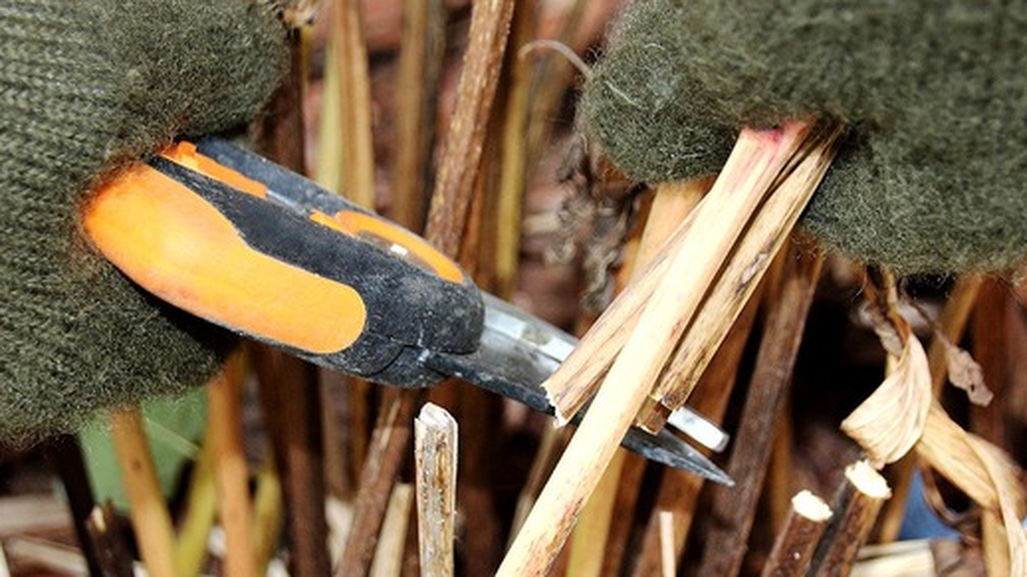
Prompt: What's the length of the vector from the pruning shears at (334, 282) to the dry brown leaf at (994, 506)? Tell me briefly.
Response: My estimate is 15.3 cm.

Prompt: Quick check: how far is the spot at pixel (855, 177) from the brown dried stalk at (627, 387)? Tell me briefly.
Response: It comes to 6.0 cm.

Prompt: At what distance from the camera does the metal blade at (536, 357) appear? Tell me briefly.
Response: The metal blade at (536, 357) sits about 39.9 cm away.

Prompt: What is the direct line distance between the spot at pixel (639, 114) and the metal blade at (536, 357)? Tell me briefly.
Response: Somewhere around 6.0 cm.

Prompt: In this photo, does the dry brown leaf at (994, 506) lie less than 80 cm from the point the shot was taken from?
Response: yes

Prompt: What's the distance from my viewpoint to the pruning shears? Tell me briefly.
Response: 37.5 cm.

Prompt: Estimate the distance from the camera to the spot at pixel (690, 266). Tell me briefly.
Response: I'd estimate 35.5 cm.

